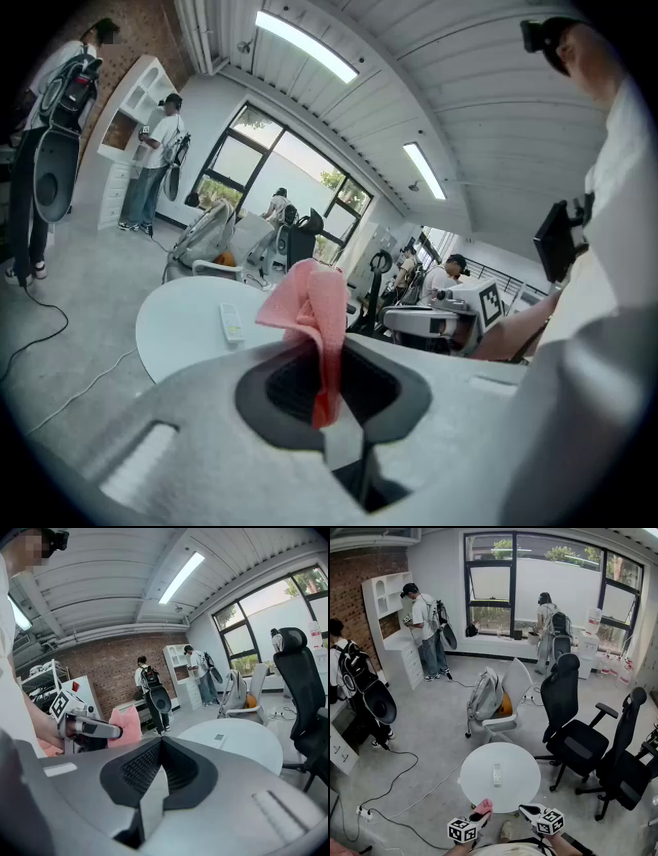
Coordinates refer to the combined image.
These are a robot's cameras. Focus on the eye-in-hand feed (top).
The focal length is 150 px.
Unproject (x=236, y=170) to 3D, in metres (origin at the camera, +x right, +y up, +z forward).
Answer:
(-1.771, 1.714, 2.476)

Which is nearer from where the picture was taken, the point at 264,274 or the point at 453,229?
the point at 264,274

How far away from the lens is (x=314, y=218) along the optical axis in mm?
1064

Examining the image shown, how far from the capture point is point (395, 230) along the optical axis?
439.6cm

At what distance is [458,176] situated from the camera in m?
1.899

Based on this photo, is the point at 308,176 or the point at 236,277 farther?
the point at 308,176

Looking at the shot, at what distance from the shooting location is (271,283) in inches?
92.44

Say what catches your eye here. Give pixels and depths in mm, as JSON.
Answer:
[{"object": "pink cloth", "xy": [309, 303], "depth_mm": 96}]

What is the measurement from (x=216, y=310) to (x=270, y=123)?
3.589m

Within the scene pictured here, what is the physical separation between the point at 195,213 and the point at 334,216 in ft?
9.517

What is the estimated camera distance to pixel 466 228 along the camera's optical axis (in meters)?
2.934

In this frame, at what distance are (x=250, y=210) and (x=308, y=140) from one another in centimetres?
190.7

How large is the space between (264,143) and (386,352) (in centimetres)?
362.5

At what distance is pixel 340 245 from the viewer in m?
4.048

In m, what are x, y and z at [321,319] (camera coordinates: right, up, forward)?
(-0.004, -0.036, 0.088)

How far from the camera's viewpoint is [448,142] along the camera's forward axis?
59.82 inches

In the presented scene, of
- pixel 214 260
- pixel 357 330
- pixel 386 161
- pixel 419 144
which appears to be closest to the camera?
pixel 214 260

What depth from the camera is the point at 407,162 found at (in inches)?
96.75
